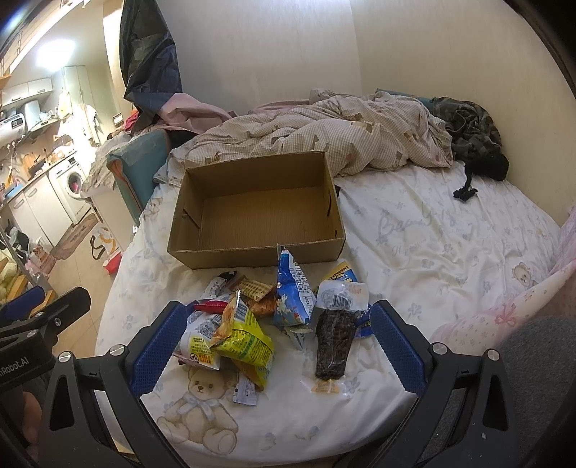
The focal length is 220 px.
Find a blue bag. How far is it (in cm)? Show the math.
Location: (292, 288)
Edges: (276, 289), (312, 292)
Apparent size = sqrt((312 - 276)^2 + (292 - 289)^2) = 36 px
Real size ≈ 4.3 cm
Depth = focal length * real size / apparent size = 220 * 4.3 / 36 = 26.3 cm
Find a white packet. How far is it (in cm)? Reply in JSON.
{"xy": [200, 338], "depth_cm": 22.4}
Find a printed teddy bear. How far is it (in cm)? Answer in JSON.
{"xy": [200, 406], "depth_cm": 20.5}
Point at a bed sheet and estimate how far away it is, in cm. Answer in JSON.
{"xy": [432, 244], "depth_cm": 33.9}
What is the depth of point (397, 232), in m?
0.39
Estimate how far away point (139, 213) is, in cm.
65.2
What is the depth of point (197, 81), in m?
1.33
